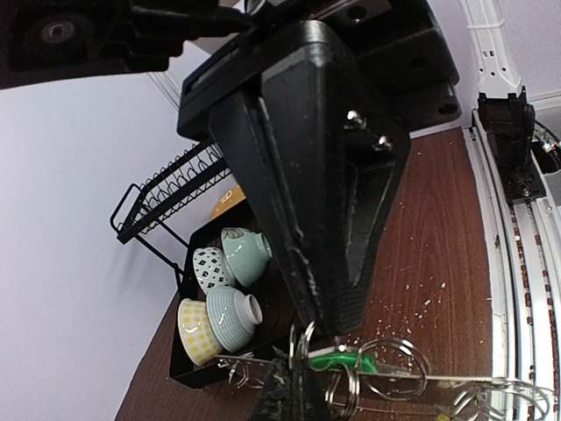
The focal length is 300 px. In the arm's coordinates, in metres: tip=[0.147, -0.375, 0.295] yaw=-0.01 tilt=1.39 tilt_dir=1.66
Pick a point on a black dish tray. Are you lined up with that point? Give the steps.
Black dish tray: at (269, 291)
Where the gripper would land if it went straight down: below the picture
Offset right in the picture ≈ -0.201 m
Offset up in the picture ≈ 0.299 m
Picture right, in the arm's axes = (cos(yaw), sin(yaw)) = (cos(-0.01), sin(-0.01)) = (1.000, -0.010)
Picture up, in the arm's axes = (-sin(yaw), cos(yaw)) = (0.010, 1.000)
Move = offset right × picture right + offset up × picture up = -0.201 × (1.000, -0.010) + 0.299 × (0.010, 1.000) = (-0.198, 0.301) m
Goal = tip + move = (0.147, -0.375) + (-0.198, 0.301) = (-0.051, -0.074) m
Distance to move = √((-0.198)² + 0.301²) = 0.360 m
Lined up (within 0.02 m)? 0.360 ≥ 0.02, so no
